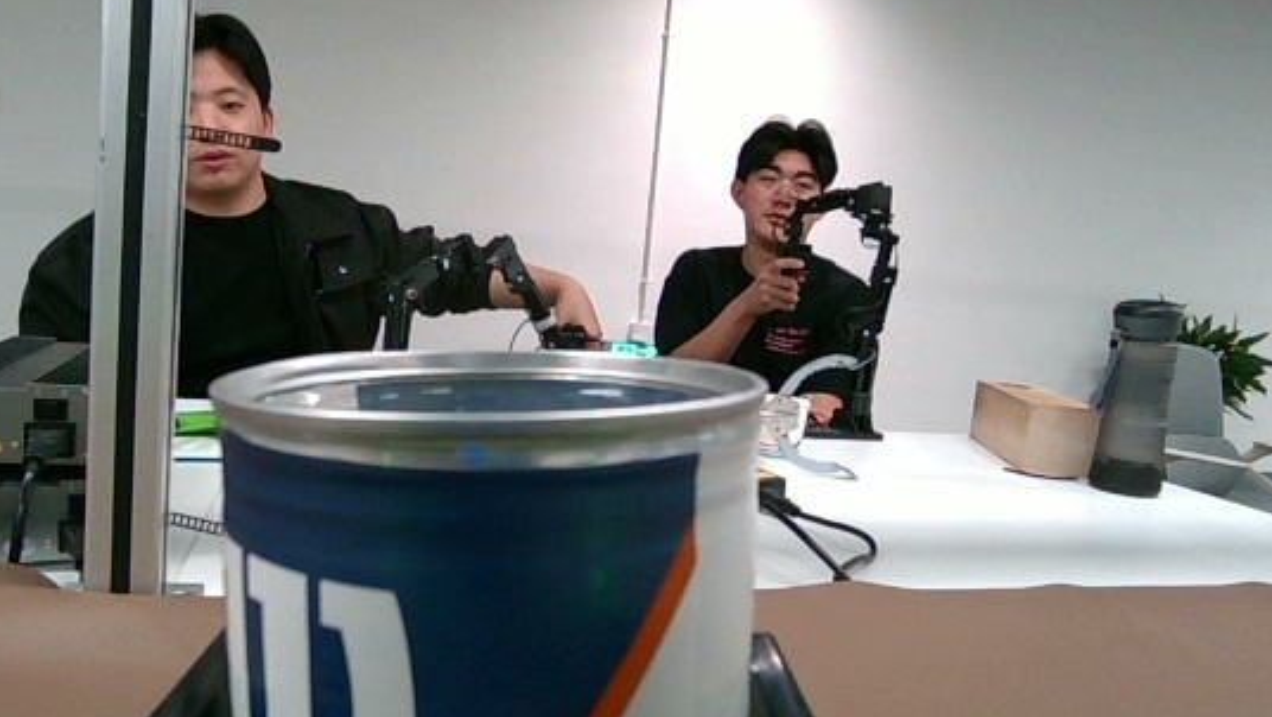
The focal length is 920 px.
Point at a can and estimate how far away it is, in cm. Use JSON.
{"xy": [490, 561], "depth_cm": 9.9}
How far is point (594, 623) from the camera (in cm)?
10.2
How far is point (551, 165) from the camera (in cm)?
344.2
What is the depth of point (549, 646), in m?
0.101
